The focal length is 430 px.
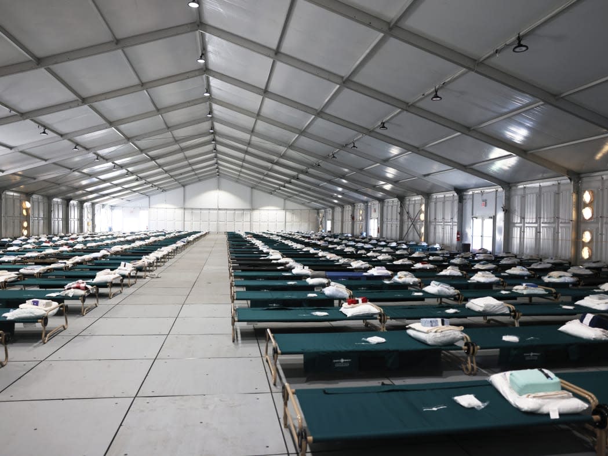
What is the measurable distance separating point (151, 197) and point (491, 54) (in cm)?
5069

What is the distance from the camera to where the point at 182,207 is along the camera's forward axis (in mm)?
55725

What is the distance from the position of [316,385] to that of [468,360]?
77.8 inches

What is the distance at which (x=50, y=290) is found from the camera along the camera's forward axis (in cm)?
938

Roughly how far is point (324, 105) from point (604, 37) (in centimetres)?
1049

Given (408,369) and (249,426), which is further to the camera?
(408,369)

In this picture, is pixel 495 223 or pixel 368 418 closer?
pixel 368 418

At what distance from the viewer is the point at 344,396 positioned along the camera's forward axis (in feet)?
12.9

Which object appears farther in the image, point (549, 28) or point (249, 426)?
point (549, 28)

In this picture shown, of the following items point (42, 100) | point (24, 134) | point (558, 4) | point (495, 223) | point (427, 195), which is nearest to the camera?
point (558, 4)

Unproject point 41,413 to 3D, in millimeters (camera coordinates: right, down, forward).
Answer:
(-2542, 1803, 4273)

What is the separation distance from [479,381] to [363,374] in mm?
1635

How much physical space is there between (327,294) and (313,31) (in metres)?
7.53

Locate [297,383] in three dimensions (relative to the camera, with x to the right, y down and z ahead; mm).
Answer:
(-74, 1860, 5206)

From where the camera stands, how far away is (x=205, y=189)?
183 feet

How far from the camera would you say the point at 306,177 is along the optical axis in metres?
38.4

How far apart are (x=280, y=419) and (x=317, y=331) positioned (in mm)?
3490

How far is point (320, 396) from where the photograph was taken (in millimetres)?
3937

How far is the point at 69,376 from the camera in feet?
17.5

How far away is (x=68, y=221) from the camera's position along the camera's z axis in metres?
42.6

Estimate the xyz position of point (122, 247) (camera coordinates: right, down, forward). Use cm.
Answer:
(-857, 93, 2076)

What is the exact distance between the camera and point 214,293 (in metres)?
11.7

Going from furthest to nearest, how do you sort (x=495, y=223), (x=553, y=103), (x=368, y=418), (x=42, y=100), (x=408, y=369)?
(x=495, y=223) > (x=42, y=100) > (x=553, y=103) > (x=408, y=369) > (x=368, y=418)
